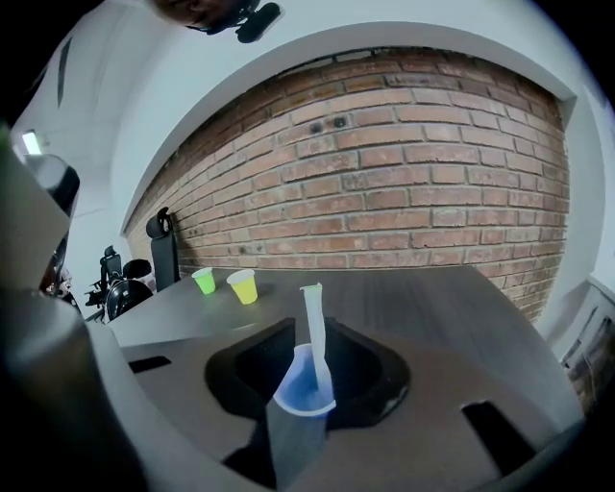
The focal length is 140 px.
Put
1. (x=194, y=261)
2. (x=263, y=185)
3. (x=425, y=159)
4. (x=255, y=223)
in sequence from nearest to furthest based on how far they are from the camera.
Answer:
(x=425, y=159) → (x=263, y=185) → (x=255, y=223) → (x=194, y=261)

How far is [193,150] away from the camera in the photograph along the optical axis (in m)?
0.497

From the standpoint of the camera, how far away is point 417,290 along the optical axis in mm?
274

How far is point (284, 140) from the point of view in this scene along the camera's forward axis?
1.216 ft

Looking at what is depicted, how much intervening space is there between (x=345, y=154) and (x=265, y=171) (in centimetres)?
24.8

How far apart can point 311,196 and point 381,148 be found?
0.740ft

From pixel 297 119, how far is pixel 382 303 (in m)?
0.522

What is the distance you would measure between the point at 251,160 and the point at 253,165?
19mm

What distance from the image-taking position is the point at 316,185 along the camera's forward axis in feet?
1.264

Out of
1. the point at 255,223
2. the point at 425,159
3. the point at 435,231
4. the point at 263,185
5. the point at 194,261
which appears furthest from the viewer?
the point at 194,261

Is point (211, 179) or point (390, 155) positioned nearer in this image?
point (390, 155)

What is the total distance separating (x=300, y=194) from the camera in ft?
1.340

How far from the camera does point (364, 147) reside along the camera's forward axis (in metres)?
0.311

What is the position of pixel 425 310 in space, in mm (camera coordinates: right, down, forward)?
(225, 124, 218)

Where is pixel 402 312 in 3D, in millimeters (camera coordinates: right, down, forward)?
(181, 127, 234)

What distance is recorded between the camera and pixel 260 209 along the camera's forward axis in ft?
1.543

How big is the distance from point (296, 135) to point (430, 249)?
490 millimetres

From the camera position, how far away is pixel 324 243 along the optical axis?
430 millimetres

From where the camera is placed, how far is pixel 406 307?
240 millimetres

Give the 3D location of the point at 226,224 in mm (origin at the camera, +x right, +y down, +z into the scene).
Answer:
(-335, -91, 549)

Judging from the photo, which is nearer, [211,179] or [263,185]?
[263,185]

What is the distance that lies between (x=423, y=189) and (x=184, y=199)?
996 millimetres

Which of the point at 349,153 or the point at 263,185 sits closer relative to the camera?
the point at 349,153
